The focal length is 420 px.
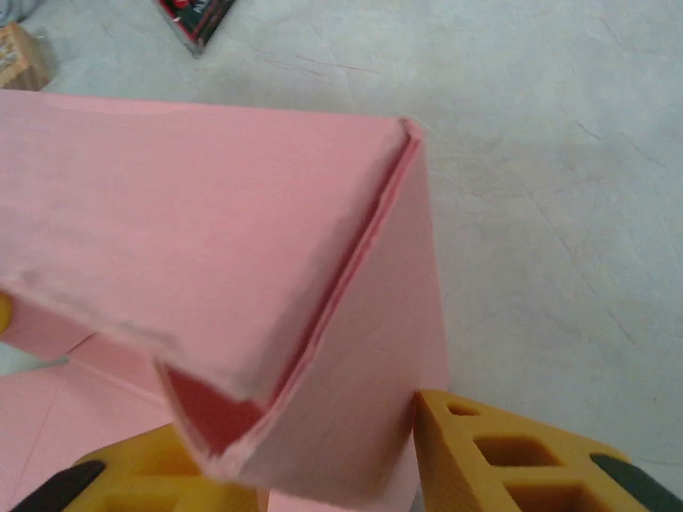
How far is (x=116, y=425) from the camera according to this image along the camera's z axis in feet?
0.538

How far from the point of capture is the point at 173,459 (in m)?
0.071

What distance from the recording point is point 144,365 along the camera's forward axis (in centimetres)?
17.0

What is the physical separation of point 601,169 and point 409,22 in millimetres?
110

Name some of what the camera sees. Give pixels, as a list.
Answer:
- paper box (193,213)

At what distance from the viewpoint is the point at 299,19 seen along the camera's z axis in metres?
0.218

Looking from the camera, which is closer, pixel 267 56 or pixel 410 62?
pixel 410 62

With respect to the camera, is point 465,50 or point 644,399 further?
point 465,50

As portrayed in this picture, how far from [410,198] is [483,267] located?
0.089 meters

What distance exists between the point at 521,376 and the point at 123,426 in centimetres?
14.8

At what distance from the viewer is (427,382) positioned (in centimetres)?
9.9

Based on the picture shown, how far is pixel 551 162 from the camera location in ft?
0.493

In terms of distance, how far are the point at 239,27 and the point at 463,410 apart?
231 millimetres

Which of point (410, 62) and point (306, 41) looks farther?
point (306, 41)

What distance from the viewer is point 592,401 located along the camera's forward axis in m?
0.121

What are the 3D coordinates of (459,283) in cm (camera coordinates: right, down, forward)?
(4.3, 0.9, 14.5)

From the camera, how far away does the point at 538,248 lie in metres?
0.141

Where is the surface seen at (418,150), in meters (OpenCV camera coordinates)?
(0.013, -0.016, 0.065)
